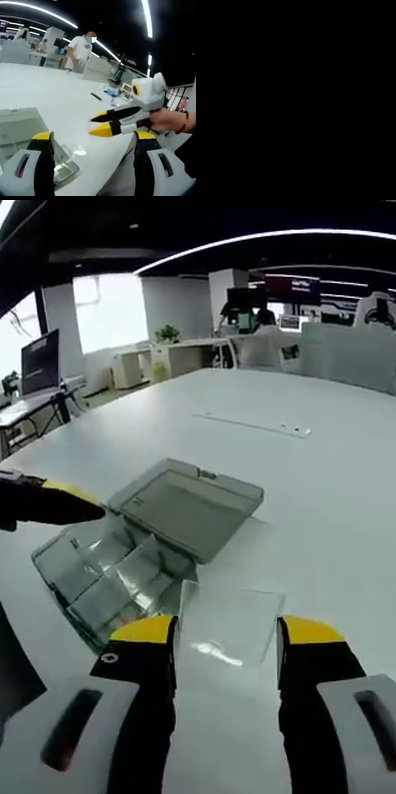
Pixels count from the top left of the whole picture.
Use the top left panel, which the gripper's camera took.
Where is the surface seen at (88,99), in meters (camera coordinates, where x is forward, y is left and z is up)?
(0.608, 0.070, -0.013)

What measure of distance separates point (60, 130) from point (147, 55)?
4.569 meters

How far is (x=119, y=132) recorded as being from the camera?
0.537ft

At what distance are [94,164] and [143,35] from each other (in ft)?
11.756

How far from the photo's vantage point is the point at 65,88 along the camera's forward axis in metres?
0.630

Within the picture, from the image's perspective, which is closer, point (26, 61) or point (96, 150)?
point (96, 150)

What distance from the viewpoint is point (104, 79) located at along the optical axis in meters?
1.570

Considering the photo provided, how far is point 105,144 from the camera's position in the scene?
296 mm

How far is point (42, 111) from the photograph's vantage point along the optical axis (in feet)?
0.974

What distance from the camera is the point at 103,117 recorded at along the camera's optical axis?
0.222 m

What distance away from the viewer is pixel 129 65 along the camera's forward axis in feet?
15.137

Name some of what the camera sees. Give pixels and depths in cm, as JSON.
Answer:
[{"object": "fixture", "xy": [65, 165], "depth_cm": 13.0}, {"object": "white shirt", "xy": [80, 49], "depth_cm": 131.9}]

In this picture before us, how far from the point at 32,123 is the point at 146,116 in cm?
29.0

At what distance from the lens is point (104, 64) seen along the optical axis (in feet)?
4.391

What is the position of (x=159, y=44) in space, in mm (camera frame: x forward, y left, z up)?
(2131, -2298, 1908)

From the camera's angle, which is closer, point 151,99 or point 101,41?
point 151,99

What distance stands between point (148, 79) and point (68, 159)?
9.54 inches

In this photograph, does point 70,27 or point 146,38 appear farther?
point 70,27
